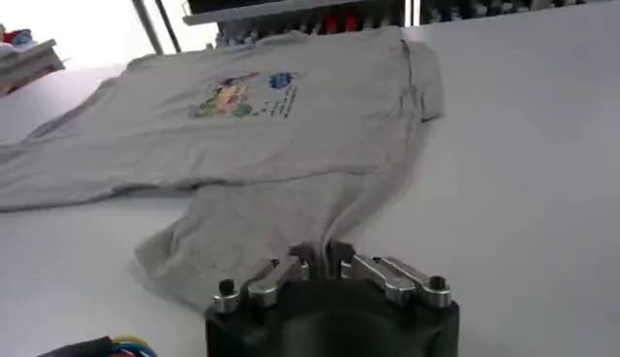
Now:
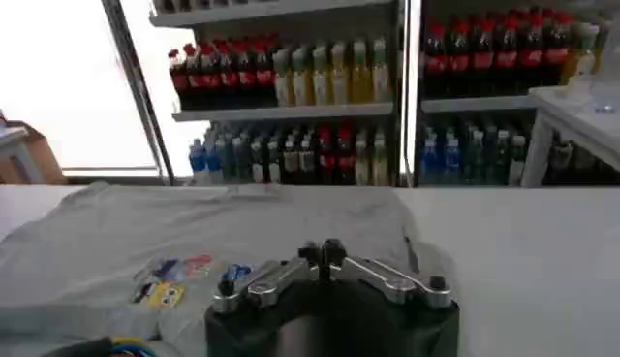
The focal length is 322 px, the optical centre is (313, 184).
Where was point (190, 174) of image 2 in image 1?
hidden
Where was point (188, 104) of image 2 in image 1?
[197, 4]
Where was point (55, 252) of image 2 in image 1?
[134, 95]
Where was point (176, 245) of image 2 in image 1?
[226, 78]
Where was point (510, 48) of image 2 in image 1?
out of view
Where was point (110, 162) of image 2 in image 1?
hidden
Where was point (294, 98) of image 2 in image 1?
out of view
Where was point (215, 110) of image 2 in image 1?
[224, 7]
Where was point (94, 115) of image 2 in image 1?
[101, 35]
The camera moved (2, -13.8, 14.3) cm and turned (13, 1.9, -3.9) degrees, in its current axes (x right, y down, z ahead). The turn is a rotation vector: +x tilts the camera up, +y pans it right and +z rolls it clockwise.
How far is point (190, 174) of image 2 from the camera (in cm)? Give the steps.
Same point in image 1: hidden, so can't triangulate
Depth ≈ 225.3 cm
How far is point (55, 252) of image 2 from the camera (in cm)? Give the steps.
Same point in image 1: (134, 95)
Lens distortion: small
Without the rotation = (134, 95) rotated by (-13, -1.9, 3.9) degrees = (131, 157)
Disparity in y = 157 - 252 = -95 px
Pixels from centre = 157 - 184 = -27 px
Depth = (focal length · move down - pixels from centre · move ahead) / disparity = (322 · (-13.8) - (-27) · 14.3) / (-95) = (-4443.6 - (-386.1)) / (-95) = -4057.5 / (-95) = 42.7 cm
